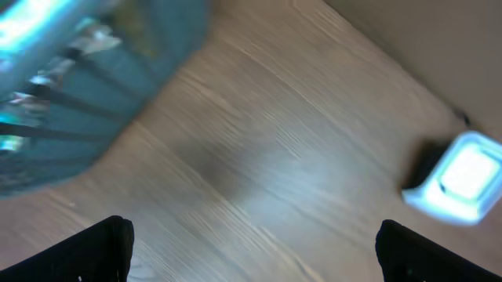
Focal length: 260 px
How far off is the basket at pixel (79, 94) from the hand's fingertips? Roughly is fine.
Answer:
40 centimetres
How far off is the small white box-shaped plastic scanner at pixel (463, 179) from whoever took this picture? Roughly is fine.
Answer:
37 centimetres
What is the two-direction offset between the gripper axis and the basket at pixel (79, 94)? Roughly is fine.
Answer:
left: 26 centimetres, down: 3 centimetres
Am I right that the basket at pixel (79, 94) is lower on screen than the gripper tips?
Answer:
no
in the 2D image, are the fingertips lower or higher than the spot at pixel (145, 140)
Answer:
lower
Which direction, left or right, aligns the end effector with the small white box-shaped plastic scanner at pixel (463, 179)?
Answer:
right
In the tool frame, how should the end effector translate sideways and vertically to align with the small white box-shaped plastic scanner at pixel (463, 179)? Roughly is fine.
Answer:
right: 31 centimetres, down: 14 centimetres
